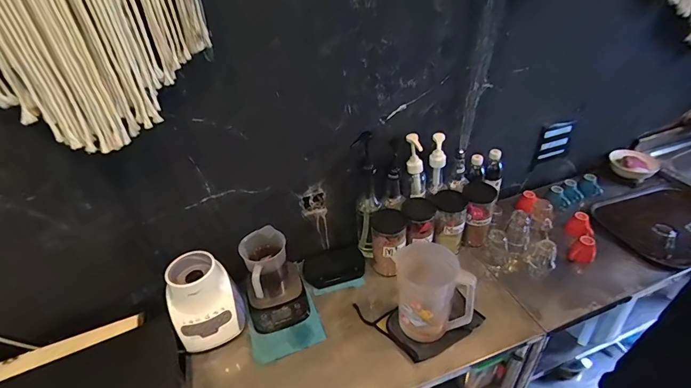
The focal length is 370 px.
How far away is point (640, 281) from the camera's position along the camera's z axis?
983mm

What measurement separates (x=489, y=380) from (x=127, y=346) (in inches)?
42.62

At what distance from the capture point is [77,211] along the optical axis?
2.632 feet

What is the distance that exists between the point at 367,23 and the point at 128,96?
0.488 m

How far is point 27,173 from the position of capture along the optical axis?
0.722 m

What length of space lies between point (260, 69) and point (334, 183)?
14.29 inches

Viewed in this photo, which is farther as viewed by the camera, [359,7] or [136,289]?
[136,289]

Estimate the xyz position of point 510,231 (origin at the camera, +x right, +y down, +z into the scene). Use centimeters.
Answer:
(49.6, 11.3, 110.4)

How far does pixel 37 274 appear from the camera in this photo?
851 millimetres

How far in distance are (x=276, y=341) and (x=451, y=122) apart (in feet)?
2.399

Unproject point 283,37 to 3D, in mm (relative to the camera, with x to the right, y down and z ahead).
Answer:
(-126, -317, 742)

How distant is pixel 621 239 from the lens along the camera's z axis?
111.6cm

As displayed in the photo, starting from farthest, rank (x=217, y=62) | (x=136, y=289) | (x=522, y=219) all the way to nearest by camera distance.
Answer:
(x=522, y=219) > (x=136, y=289) > (x=217, y=62)

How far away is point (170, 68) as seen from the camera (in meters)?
0.672

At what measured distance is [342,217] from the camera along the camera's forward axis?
1075 millimetres

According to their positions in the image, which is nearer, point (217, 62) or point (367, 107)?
point (217, 62)

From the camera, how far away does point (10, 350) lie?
2.924 feet

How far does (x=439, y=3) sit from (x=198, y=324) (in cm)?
90.4

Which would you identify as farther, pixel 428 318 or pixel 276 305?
pixel 276 305

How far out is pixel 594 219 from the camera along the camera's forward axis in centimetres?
117.2

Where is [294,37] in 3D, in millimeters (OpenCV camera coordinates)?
(-104, -322, 752)

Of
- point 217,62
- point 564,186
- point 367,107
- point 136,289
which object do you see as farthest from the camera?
point 564,186

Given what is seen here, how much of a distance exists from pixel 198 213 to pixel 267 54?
0.419 meters
